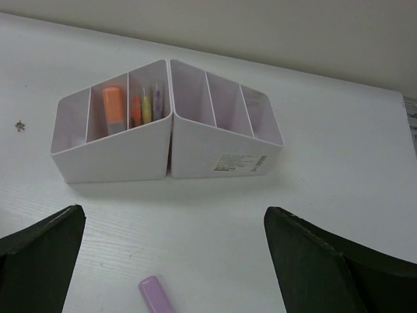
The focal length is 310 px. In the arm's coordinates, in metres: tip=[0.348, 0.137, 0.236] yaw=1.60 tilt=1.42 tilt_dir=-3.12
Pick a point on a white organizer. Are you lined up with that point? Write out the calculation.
White organizer: at (113, 152)
Where the gripper would land if lowered straight down: (164, 298)
Offset right in the picture ≈ -0.065 m
Offset up in the picture ≈ 0.150 m
Picture right, in the arm's axes = (cos(yaw), sin(yaw)) = (cos(1.60), sin(1.60)) = (-0.029, 1.000)
Picture up, in the arm's axes = (-sin(yaw), cos(yaw)) = (-1.000, -0.029)
Move = offset right × picture right + offset up × picture up = -0.065 × (-0.029, 1.000) + 0.150 × (-1.000, -0.029) = (-0.148, -0.069) m
New position = tip + move = (0.348, 0.137) + (-0.148, -0.069) = (0.200, 0.068) m
Length of the move = √((-0.148)² + (-0.069)²) = 0.163 m
Lined up (within 0.02 m)? 0.163 ≥ 0.02, so no
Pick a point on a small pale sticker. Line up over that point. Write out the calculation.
Small pale sticker: at (241, 162)
Where the gripper would land if lowered straight down: (164, 298)
Offset right in the picture ≈ 0.099 m
Offset up in the picture ≈ 0.166 m
Picture right, in the arm's axes = (cos(yaw), sin(yaw)) = (cos(1.60), sin(1.60)) = (-0.029, 1.000)
Picture up, in the arm's axes = (-sin(yaw), cos(yaw)) = (-1.000, -0.029)
Move = offset right × picture right + offset up × picture up = 0.099 × (-0.029, 1.000) + 0.166 × (-1.000, -0.029) = (-0.169, 0.094) m
New position = tip + move = (0.348, 0.137) + (-0.169, 0.094) = (0.179, 0.231) m
Length of the move = √((-0.169)² + 0.094²) = 0.193 m
Already lined up (within 0.02 m)? 0.193 ≥ 0.02, so no
